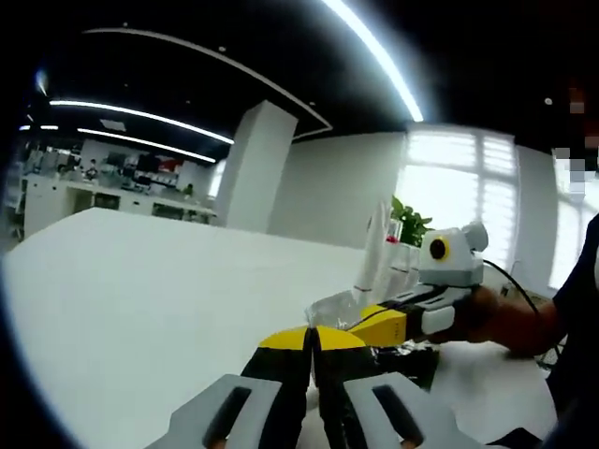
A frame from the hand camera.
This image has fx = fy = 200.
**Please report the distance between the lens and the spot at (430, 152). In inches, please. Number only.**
86.8

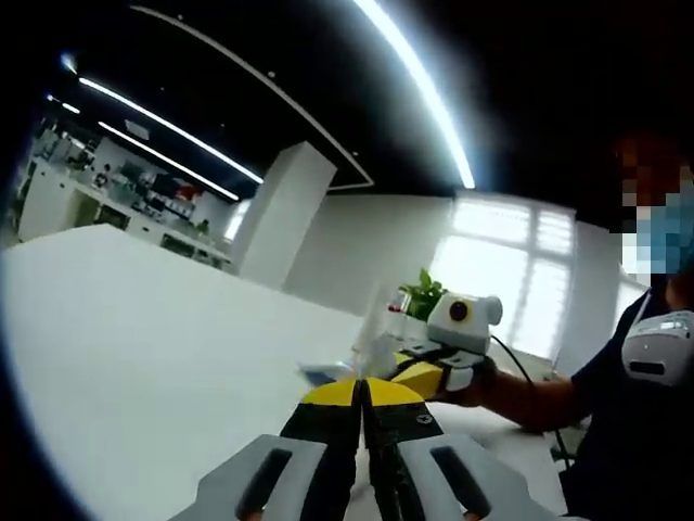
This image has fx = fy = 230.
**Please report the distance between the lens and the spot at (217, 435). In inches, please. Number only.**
4.1

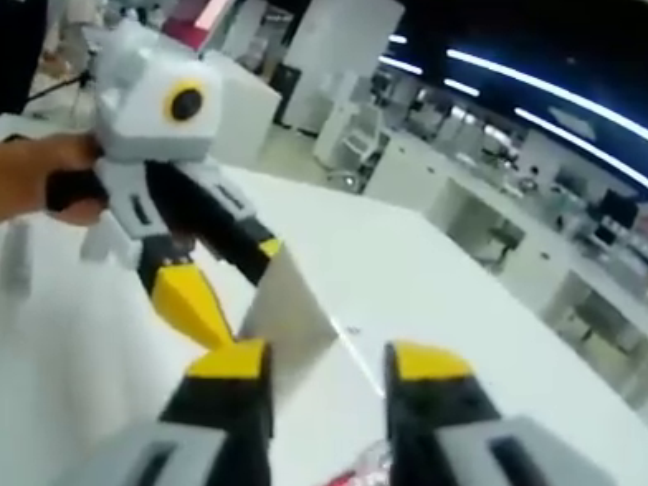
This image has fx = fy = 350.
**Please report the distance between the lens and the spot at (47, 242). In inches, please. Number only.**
12.1

